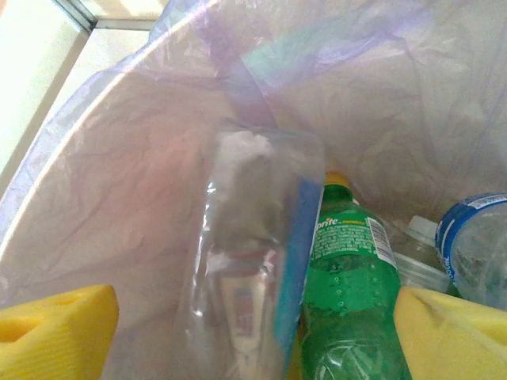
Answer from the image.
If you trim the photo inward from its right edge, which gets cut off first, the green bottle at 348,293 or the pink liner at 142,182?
The green bottle

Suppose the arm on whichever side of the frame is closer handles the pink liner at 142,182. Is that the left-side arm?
Yes

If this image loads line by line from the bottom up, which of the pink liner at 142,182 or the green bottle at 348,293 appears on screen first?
The green bottle

